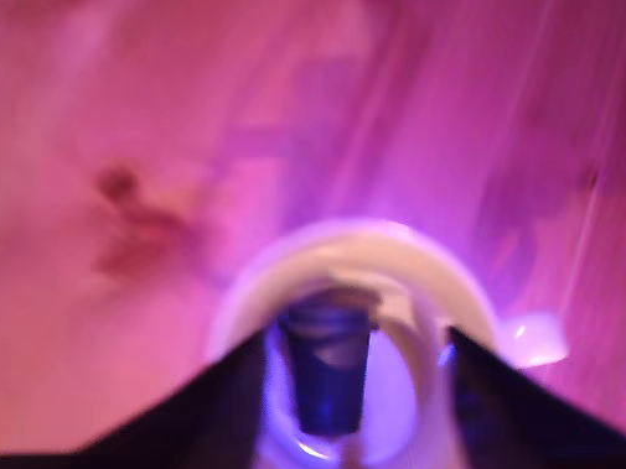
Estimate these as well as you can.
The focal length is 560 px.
Operator: From where this photo was taken, how far away is the surface at (x=564, y=12)? I need it in millimetres.
Robot: 294
Operator: the depth at the surface at (x=569, y=55)? I need it in millimetres.
Robot: 287
Operator: How long would a straight line from the surface at (x=534, y=207) to the surface at (x=151, y=113) be? I need it in millimetres.
Robot: 187
Operator: Check whether the distance from the camera to the surface at (x=543, y=250) is below 200 millimeters.
Robot: No.
Operator: What's the distance to the surface at (x=151, y=113) from the camera position? I need it in millimetres.
Robot: 270
Operator: The surface at (x=486, y=141) is how far from the camera? I need it in millimetres.
Robot: 271
